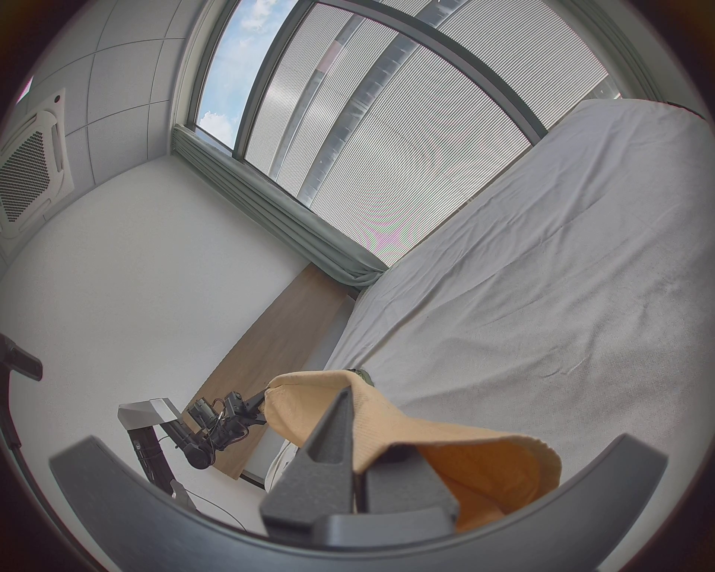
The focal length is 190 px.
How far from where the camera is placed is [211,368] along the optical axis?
0.817 meters

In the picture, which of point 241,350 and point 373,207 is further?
point 373,207

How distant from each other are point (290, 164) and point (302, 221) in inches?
18.03

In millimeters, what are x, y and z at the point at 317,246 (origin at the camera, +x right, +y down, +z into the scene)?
(-299, -297, 1408)

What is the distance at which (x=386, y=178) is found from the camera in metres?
1.124

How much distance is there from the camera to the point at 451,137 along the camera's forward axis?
33.90 inches

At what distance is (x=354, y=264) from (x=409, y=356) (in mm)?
1002

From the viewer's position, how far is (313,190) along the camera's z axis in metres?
1.331

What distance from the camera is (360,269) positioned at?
1.460 meters

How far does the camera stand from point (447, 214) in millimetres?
1130

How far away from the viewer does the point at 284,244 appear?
1.533 m

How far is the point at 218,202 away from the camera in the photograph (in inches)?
54.42

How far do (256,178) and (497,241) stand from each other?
158.8 centimetres

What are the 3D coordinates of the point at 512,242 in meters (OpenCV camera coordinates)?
(0.435, -0.123, 0.444)

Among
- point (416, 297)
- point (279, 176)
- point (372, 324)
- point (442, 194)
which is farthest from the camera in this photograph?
point (279, 176)

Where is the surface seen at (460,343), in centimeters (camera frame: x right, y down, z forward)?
(23.7, 13.2, 40.3)

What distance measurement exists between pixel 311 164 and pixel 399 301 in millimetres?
1126

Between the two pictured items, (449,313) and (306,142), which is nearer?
(449,313)

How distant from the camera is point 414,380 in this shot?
44.7 cm

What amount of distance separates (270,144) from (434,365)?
1.727 m

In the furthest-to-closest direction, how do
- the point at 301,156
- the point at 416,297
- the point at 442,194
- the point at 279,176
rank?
1. the point at 279,176
2. the point at 301,156
3. the point at 442,194
4. the point at 416,297

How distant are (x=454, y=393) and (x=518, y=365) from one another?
0.134m
